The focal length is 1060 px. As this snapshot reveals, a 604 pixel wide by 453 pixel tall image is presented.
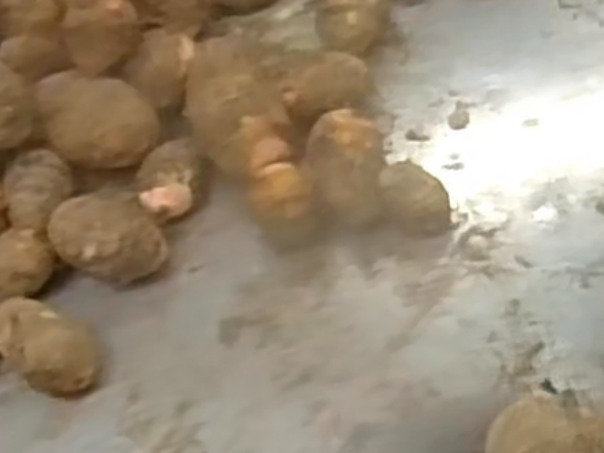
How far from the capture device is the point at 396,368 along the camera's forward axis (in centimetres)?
55.8

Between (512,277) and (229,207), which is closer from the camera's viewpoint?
(512,277)

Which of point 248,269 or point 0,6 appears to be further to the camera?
point 0,6

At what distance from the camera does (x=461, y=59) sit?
0.660m

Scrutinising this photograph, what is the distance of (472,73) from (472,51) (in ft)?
0.059

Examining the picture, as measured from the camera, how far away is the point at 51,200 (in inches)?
24.73

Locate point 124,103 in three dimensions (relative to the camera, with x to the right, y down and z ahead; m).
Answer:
(-0.094, -0.069, 0.620)

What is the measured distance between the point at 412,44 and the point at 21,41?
0.750 feet

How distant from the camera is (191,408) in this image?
578mm

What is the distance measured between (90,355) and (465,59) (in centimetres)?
27.5

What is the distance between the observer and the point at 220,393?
1.894 ft

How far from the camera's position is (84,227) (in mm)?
597

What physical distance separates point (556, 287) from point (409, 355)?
0.289 ft

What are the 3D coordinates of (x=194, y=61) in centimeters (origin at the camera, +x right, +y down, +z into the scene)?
(-5.9, -9.7, 63.7)

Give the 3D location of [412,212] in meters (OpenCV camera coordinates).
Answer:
(0.061, -0.008, 0.584)

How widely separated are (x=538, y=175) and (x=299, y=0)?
0.668ft

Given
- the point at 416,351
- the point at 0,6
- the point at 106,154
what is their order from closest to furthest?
the point at 416,351 → the point at 106,154 → the point at 0,6

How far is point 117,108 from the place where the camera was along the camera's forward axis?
2.030 feet

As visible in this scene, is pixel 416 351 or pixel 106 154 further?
pixel 106 154

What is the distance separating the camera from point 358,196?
580 mm

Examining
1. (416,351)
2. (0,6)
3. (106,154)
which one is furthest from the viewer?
(0,6)

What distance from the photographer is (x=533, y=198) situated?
60.2cm

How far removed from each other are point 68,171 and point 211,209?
82 millimetres
